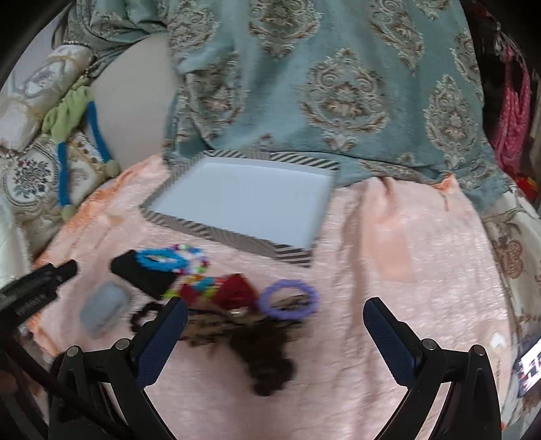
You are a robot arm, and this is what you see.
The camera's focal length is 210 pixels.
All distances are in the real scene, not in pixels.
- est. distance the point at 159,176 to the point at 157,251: 0.325 metres
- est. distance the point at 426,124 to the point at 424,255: 0.338 metres
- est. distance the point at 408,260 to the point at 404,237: 0.048 metres
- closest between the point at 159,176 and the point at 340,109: the point at 340,109
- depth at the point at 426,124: 0.336 metres
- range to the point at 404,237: 0.279 metres
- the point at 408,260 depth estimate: 0.248 metres
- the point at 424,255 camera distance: 0.250 metres
